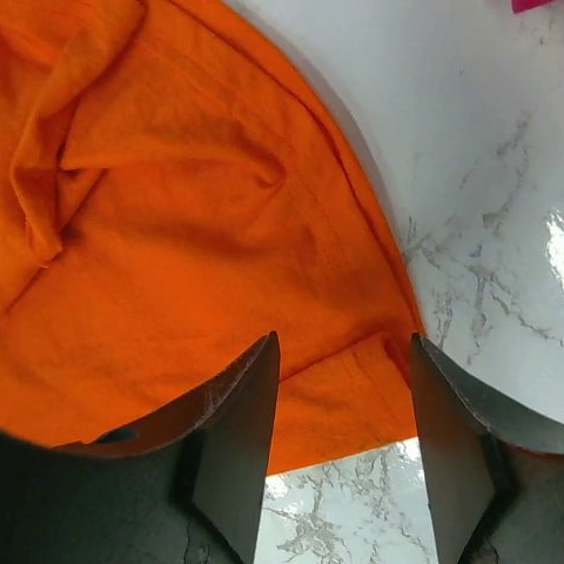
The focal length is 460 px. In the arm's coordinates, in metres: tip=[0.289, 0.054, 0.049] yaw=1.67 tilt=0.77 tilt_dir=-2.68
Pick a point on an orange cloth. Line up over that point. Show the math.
Orange cloth: at (178, 208)
Going straight down, the gripper lands at: (371, 323)
Error right in the picture ≈ -0.085 m
Error up in the picture ≈ 0.045 m
Picture right, in the arm's axes = (cos(yaw), sin(yaw)) = (cos(1.67), sin(1.67)) = (-0.099, 0.995)
Picture up, in the arm's axes = (-sin(yaw), cos(yaw)) = (-0.995, -0.099)
Move = error right × picture right + error up × picture up = -0.085 × (-0.099, 0.995) + 0.045 × (-0.995, -0.099) = (-0.036, -0.089) m
Goal = tip + move = (0.289, 0.054) + (-0.036, -0.089) = (0.253, -0.035) m
Length of the move = √((-0.036)² + (-0.089)²) = 0.096 m
Already lined up (within 0.02 m)? 0.096 ≥ 0.02, so no
